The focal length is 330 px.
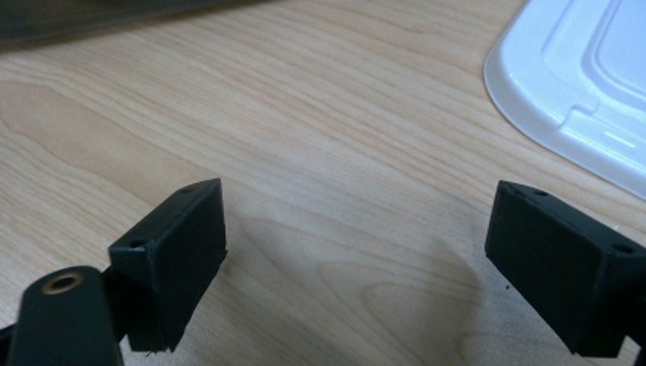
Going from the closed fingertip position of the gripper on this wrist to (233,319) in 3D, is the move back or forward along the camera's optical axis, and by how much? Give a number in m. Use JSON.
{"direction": "back", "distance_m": 0.017}

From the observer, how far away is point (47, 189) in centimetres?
11.4

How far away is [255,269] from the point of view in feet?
0.338

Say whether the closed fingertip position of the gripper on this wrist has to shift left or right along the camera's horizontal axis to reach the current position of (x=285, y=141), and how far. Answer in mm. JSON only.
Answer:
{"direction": "left", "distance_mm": 23}

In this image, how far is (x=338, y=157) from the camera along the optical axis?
125 mm

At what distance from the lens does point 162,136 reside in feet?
0.417

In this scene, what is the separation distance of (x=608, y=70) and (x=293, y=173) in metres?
0.141

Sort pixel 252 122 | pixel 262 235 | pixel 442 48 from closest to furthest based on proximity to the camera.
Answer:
1. pixel 262 235
2. pixel 252 122
3. pixel 442 48

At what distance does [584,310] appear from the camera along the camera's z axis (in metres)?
0.062

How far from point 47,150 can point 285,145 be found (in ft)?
0.290

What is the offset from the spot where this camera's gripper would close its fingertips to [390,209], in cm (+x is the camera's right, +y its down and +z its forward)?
(1.5, 0.3, 0.3)

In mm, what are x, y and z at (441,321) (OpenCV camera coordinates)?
(35, 41, 97)

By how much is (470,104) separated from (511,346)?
0.094m

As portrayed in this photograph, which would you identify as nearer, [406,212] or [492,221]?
[492,221]

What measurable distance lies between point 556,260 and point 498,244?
1.7 cm

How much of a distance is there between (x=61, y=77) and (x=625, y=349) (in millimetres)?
216

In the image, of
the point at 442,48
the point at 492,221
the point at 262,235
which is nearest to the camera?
the point at 492,221

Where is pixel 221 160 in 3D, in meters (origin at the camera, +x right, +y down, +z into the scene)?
(-0.037, -0.008, 0.123)

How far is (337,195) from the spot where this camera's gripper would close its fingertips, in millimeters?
6

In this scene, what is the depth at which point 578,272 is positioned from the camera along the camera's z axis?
2.46 inches

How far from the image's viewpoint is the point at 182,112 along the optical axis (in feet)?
0.440

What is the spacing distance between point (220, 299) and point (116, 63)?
11.8 cm

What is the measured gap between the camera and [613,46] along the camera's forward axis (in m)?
0.151

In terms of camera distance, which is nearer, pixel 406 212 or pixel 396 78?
pixel 406 212

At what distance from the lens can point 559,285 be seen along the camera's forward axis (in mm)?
67

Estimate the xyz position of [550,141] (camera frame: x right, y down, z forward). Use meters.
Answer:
(0.089, -0.016, 0.128)

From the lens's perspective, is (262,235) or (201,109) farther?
(201,109)
